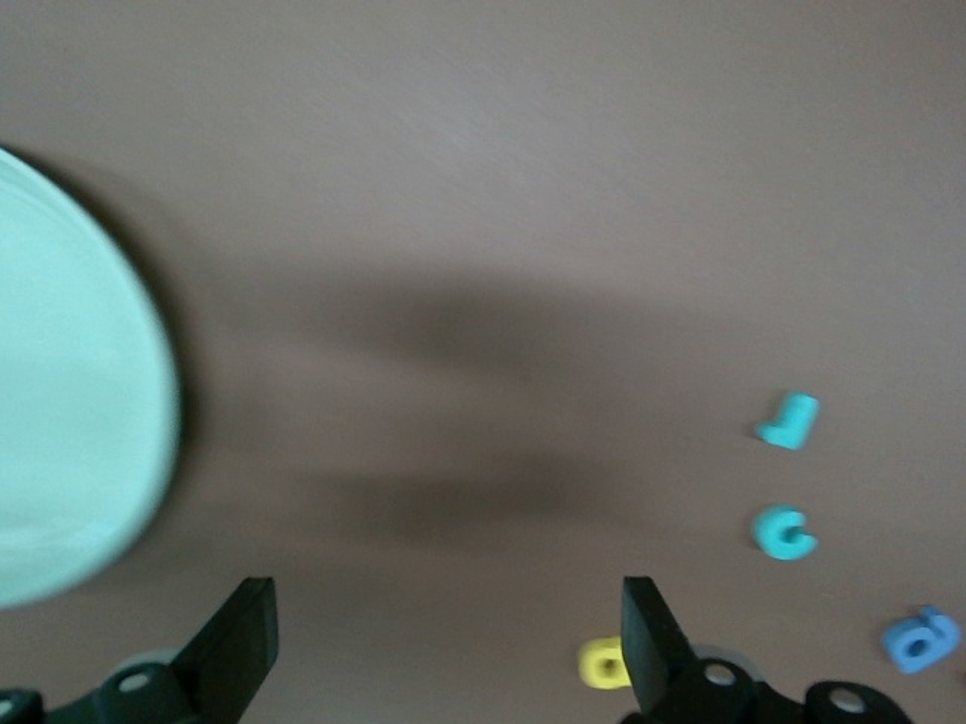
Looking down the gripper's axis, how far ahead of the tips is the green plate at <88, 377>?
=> about 8.7 centimeters
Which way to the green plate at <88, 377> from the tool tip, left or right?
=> left
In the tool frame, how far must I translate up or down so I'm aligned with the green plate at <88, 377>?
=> up: 5.1 centimeters
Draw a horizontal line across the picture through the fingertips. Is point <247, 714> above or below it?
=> below
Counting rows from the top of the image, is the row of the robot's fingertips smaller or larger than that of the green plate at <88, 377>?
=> larger
